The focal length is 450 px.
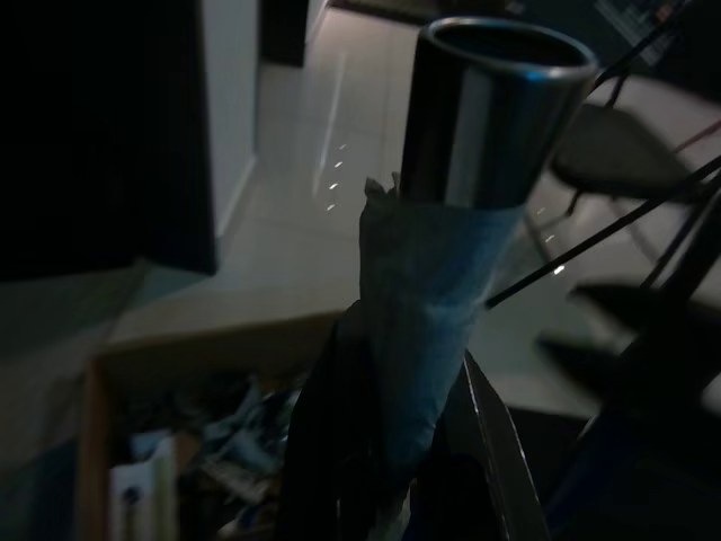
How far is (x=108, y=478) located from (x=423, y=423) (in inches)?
27.46

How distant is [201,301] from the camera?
90.9cm

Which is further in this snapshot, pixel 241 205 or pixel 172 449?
pixel 241 205

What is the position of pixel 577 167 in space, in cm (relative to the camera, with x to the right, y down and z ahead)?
(41.2, -19.5, 83.5)

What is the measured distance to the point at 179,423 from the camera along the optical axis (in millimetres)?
699

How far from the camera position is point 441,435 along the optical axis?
66 mm

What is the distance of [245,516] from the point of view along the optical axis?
0.625 meters

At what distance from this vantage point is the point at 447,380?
6.2 cm

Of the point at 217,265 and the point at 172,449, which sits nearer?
the point at 172,449

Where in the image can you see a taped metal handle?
(473, 203)

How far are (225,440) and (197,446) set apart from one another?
45mm

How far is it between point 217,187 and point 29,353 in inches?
17.96

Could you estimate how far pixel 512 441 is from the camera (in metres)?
0.074

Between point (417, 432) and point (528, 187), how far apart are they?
41mm

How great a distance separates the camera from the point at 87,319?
2.814 ft

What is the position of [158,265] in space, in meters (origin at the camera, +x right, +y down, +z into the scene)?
(-0.428, -0.012, 0.955)

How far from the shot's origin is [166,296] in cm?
90.6

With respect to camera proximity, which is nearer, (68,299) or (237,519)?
(237,519)
